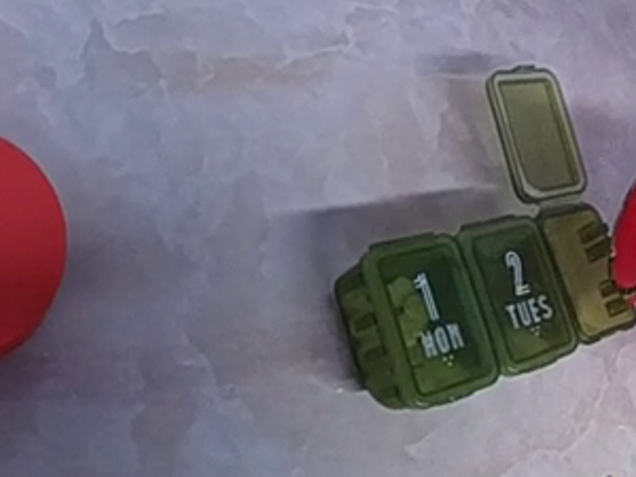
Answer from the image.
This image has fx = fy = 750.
How far does the camera sit from the spot at (5, 249), in inches? Number only. Answer: 5.8
How far does the camera sit from the spot at (58, 401), in inches? Number only. Answer: 6.3
How far does the camera sit from the spot at (376, 263), in inches? Number only. Answer: 7.0
How far does the camera sit from the spot at (56, 331), in inches? Number only. Answer: 6.4
How far does the camera sit from the spot at (372, 384), in inches? Number only. Answer: 7.1
How far does the camera sit from the spot at (81, 342), in inches? Number only. Answer: 6.5
